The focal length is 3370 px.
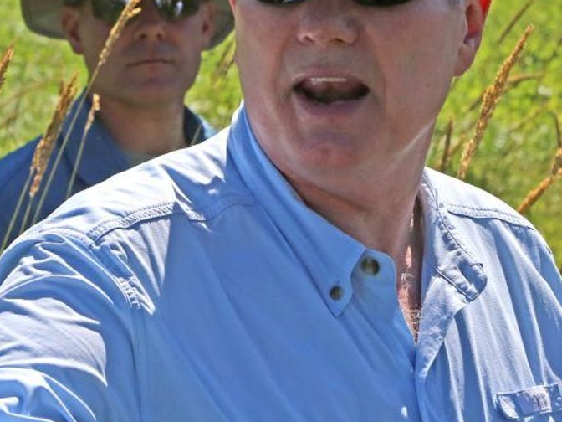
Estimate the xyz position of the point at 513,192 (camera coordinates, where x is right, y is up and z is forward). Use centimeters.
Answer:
(108, 9, 1567)

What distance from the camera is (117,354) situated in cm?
343

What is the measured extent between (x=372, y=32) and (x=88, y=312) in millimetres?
828

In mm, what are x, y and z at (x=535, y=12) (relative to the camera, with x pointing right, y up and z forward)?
(2340, 1817, 30913)

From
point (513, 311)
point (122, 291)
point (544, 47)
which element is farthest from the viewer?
point (544, 47)

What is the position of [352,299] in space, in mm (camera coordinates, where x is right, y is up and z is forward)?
(83, -102, 3916)

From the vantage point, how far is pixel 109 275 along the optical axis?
3500 millimetres

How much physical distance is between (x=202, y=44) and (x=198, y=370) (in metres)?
5.23

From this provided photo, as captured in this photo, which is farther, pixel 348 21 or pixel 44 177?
pixel 44 177

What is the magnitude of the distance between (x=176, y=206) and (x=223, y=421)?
366 mm

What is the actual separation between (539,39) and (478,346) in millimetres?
23288

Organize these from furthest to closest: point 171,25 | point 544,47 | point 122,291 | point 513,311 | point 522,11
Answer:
point 544,47 > point 171,25 > point 522,11 > point 513,311 > point 122,291

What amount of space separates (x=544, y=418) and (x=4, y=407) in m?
1.22

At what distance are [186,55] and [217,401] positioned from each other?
4853 mm

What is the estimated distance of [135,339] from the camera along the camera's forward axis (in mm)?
3486

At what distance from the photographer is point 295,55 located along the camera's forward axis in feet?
13.3

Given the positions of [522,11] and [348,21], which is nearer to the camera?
[348,21]

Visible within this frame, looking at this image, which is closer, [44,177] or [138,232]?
[138,232]

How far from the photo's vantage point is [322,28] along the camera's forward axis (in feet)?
13.3

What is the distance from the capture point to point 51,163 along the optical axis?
283 inches

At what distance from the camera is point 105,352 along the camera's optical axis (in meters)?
3.40

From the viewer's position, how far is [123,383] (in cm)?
342

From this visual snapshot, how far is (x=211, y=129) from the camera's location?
846 cm
